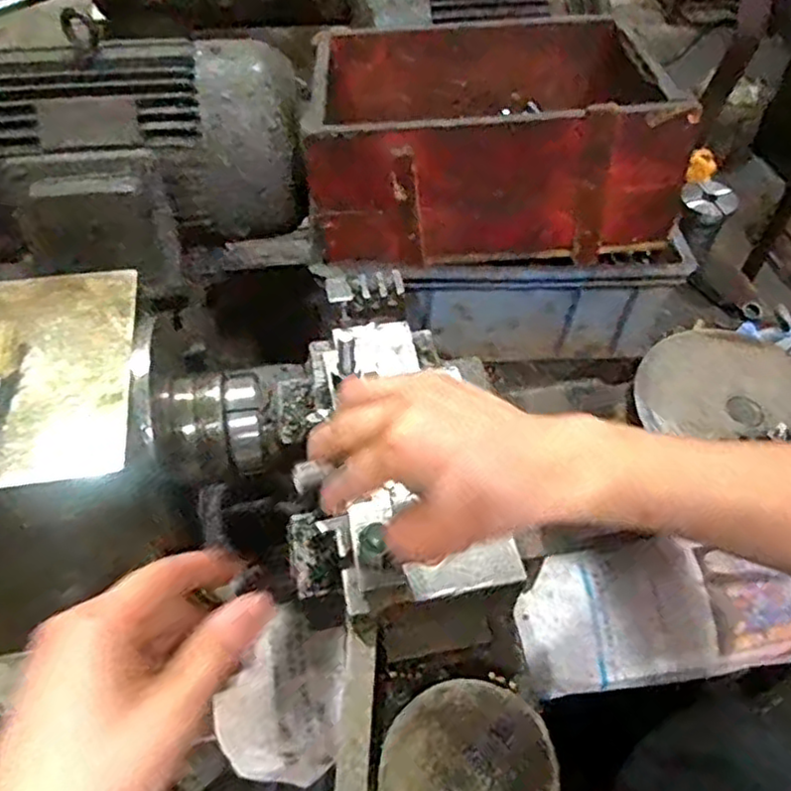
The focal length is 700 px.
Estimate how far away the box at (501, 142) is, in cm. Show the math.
Edge pixels: (303, 147), (699, 137)
Actual size: about 41.0 cm
Size in pixels = sqrt((699 - 303)^2 + (147 - 137)^2) = 396 px
Distance from the camera = focal length * actual size / size in pixels = 700 * 41.0 / 396 = 72.5 cm
